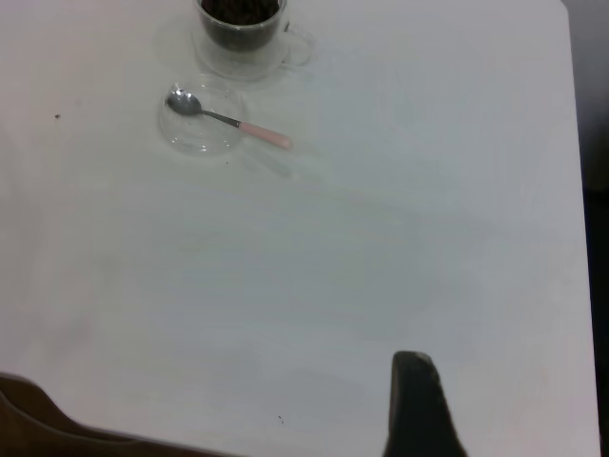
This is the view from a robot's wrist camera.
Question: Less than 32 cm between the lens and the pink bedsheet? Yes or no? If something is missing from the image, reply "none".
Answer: none

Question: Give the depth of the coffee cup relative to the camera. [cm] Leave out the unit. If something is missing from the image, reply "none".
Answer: 53.3

